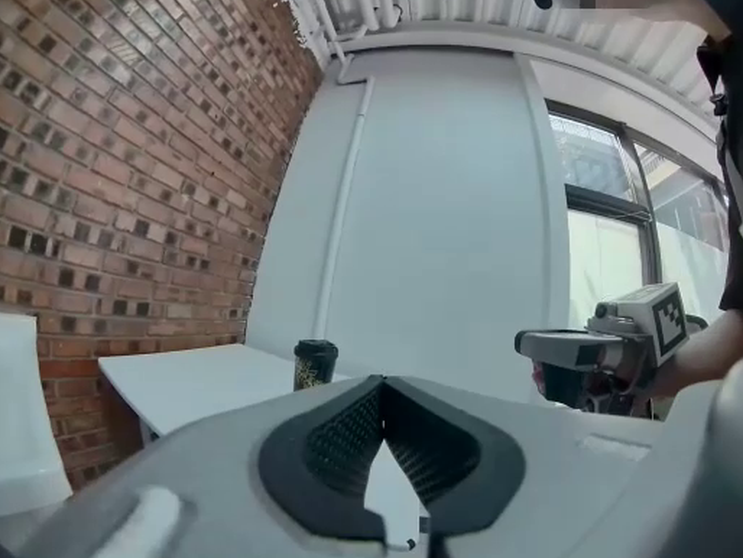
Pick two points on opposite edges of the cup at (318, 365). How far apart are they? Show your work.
Actual size ≈ 7.7 cm
Endpoints: (295, 365), (336, 365)
Size in the image = 336 - 295 = 41 px
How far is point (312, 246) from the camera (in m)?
0.947
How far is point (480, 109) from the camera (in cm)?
91.0
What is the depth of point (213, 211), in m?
0.695
